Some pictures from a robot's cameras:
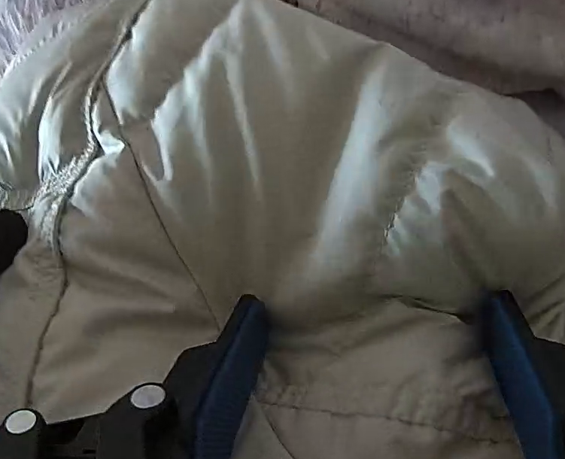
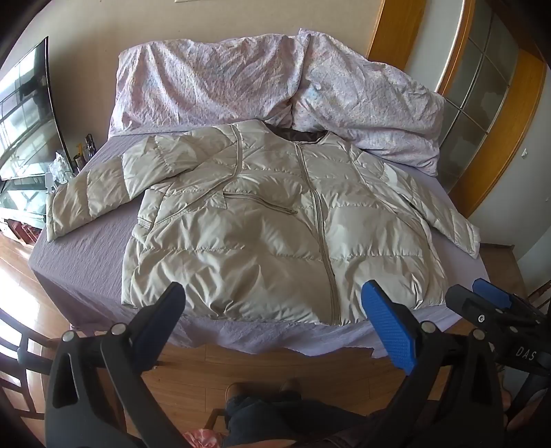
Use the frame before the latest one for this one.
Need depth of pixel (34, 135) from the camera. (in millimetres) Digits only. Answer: 161
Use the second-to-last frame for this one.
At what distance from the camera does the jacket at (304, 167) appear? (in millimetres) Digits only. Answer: 115
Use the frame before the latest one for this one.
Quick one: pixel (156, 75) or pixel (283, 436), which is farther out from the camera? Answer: pixel (156, 75)
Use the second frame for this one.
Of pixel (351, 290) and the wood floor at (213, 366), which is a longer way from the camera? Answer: wood floor at (213, 366)
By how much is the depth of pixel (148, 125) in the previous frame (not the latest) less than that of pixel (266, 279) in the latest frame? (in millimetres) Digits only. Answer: 99
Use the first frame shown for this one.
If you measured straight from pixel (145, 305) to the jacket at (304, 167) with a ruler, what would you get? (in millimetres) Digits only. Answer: 58
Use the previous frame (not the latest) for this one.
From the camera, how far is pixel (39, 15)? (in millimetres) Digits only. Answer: 239
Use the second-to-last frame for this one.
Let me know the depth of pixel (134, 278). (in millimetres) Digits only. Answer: 127
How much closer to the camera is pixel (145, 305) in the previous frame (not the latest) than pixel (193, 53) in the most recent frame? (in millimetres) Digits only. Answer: 288
